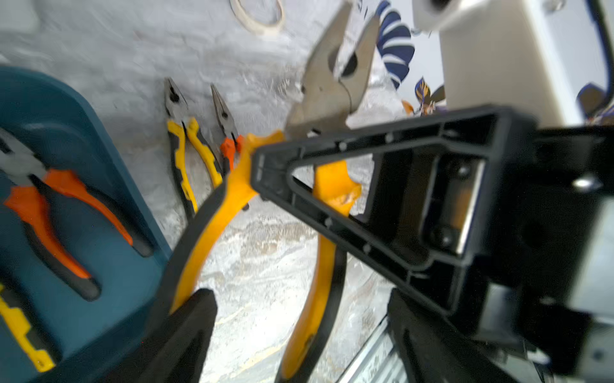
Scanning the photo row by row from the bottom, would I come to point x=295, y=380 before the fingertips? yes
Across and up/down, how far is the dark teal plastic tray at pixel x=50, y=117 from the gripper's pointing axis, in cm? left: 23.5cm / up: 4.8cm
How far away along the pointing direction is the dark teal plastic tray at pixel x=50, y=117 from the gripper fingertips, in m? 0.140m
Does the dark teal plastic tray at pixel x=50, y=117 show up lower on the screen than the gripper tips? no
